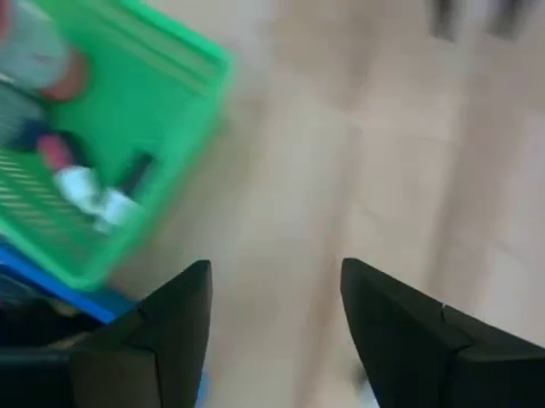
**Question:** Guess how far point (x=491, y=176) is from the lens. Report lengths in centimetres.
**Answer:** It's 18.4 cm away.

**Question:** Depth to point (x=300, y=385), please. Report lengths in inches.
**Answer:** I'd say 7.1 in.

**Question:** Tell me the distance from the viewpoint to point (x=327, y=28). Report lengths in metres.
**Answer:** Estimated at 0.199 m.

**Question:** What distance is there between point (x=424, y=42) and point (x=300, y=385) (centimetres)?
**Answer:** Approximately 18.3 cm.

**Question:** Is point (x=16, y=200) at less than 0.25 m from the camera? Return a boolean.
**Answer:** True

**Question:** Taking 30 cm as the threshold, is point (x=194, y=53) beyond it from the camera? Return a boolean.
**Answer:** False

